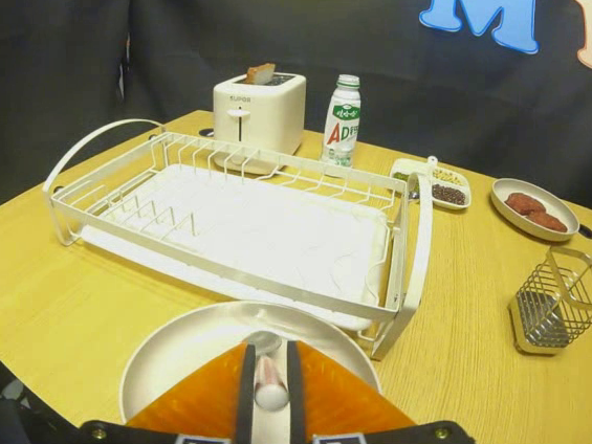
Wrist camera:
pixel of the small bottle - (342,120)
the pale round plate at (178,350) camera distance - 9 inches
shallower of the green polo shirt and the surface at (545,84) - No green polo shirt in this image
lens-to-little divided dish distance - 23 inches
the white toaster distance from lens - 20 inches
